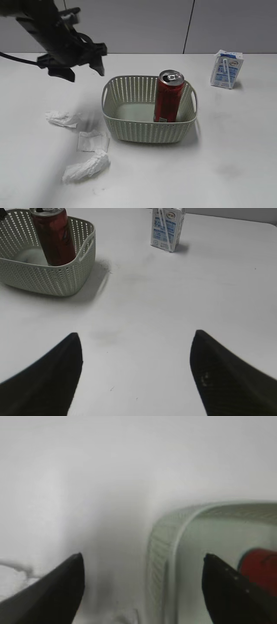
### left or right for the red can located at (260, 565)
Right, judging by the image.

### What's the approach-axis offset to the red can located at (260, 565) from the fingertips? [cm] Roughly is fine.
Approx. 10 cm.

